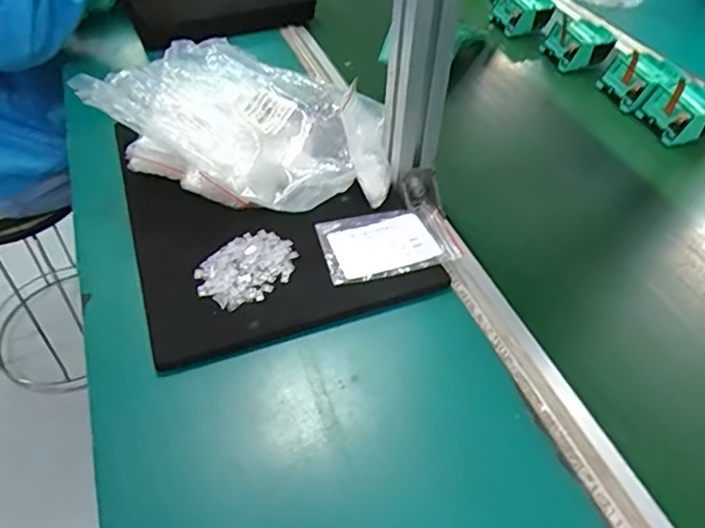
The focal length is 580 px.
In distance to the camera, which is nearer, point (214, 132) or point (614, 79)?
point (214, 132)

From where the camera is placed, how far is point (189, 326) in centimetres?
46.0

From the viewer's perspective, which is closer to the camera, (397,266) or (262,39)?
(397,266)

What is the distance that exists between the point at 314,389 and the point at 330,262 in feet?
0.40

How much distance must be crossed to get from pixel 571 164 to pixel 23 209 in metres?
0.93

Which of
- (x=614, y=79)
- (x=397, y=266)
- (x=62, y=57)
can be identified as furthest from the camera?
(x=62, y=57)

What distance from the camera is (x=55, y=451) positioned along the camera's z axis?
1347 millimetres

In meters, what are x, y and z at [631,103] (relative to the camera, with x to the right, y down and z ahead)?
(0.346, -0.199, 0.713)

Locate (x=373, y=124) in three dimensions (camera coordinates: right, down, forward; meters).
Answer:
(0.021, -0.144, 0.593)

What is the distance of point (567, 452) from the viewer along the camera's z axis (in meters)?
0.40

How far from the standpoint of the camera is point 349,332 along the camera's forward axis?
45.9cm

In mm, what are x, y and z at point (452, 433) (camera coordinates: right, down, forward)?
(71, 120, 406)

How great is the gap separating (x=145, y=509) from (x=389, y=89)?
1.278ft

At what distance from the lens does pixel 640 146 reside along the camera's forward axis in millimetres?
655

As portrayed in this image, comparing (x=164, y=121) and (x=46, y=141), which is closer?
(x=164, y=121)

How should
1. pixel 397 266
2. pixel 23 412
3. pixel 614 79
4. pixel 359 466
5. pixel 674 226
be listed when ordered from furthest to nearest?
1. pixel 23 412
2. pixel 614 79
3. pixel 674 226
4. pixel 397 266
5. pixel 359 466

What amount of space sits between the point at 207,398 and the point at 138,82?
0.32 metres

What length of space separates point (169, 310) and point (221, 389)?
0.09 metres

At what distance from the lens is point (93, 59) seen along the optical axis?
843 millimetres

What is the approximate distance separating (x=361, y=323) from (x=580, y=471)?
0.622ft

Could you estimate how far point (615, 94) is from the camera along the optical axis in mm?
735

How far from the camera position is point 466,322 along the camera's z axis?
1.562 ft

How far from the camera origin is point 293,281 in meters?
0.49
